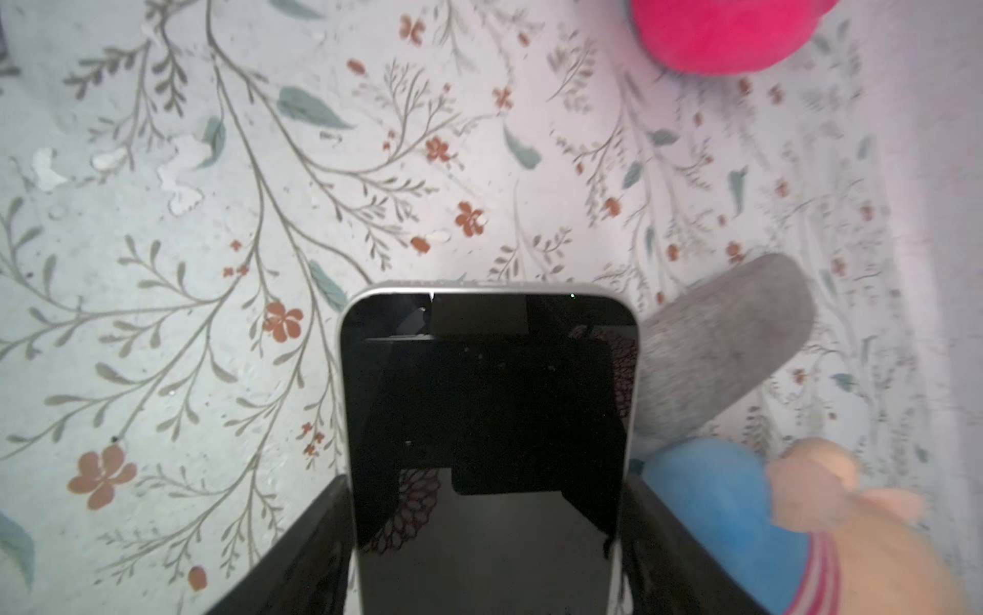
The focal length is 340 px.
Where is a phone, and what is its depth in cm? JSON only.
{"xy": [489, 378], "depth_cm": 10.3}
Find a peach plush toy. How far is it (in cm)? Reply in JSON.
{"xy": [820, 547], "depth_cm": 15.6}
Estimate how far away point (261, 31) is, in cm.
15.2
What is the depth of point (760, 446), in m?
0.25
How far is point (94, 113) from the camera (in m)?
0.13
